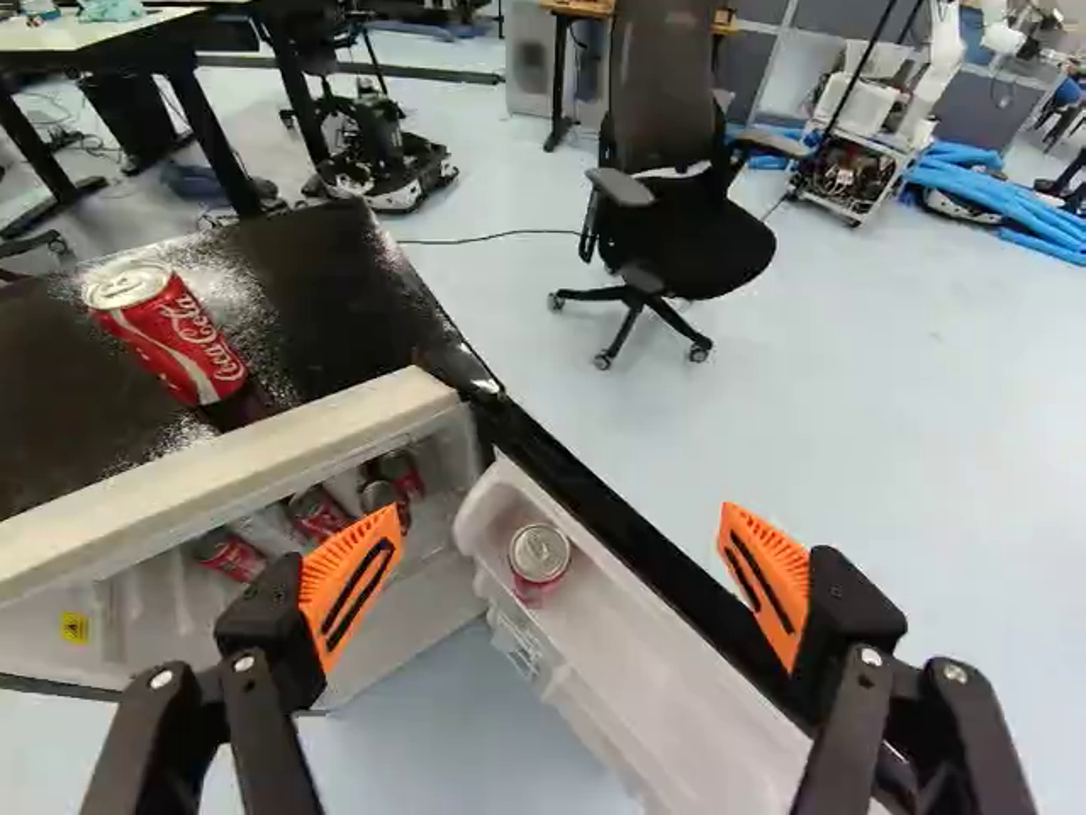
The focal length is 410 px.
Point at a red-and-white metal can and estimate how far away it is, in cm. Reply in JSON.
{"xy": [141, 301], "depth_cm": 25.6}
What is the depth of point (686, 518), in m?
1.177
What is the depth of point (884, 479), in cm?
129.6
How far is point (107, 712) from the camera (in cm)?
80.7
